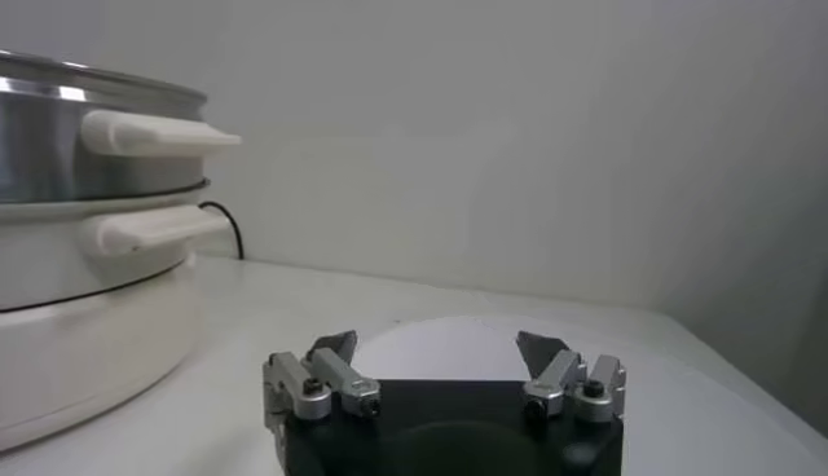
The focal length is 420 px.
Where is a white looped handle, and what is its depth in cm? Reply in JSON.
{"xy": [124, 135], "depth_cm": 23.0}
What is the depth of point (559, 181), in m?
0.574
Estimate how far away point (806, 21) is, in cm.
49.9
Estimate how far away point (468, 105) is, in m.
0.568
